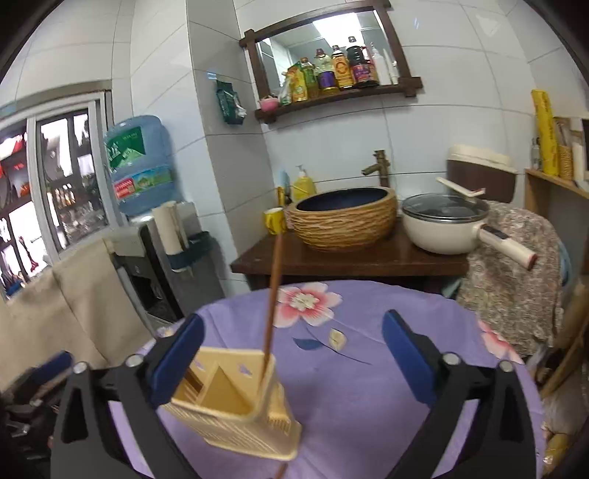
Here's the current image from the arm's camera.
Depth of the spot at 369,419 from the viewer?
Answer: 21.5 centimeters.
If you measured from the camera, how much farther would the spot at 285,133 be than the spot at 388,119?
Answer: 20.3 centimeters.
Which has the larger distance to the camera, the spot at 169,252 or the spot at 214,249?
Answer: The spot at 214,249.
